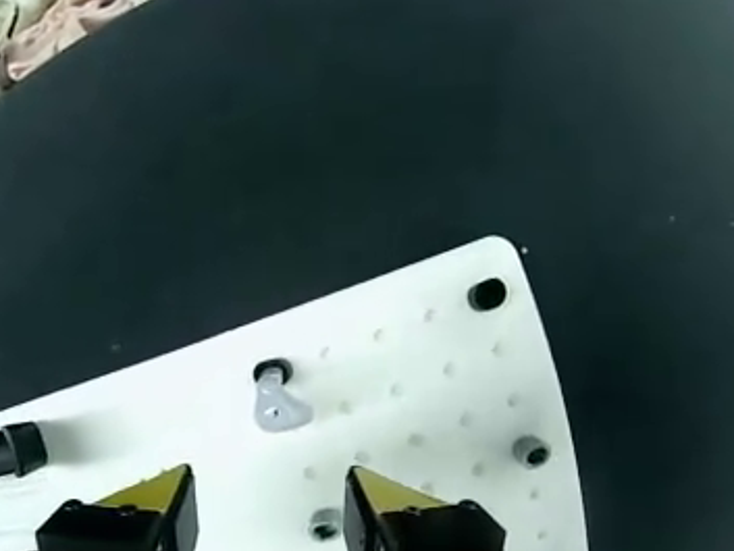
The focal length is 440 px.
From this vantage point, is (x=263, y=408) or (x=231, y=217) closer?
(x=263, y=408)

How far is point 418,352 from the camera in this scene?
0.507 ft

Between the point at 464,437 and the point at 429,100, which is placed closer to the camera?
the point at 464,437

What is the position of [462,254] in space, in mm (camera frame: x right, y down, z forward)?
(35, -8, 160)

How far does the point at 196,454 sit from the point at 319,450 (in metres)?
0.047

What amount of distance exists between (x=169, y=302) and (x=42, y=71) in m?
0.168

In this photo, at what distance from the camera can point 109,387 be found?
15.0 centimetres

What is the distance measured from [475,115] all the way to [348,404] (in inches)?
5.06

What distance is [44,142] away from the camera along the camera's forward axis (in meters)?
0.174

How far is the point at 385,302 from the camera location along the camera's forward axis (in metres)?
0.157

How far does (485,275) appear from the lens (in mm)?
159

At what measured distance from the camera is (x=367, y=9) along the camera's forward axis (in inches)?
7.25

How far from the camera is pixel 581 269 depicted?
0.553 ft

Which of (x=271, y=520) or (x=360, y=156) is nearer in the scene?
(x=271, y=520)

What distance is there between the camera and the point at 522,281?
0.521 ft

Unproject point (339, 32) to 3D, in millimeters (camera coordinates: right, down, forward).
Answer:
(-7, -113, 182)

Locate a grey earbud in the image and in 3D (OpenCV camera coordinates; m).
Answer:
[277, 400], at (-0.025, 0.036, 0.119)
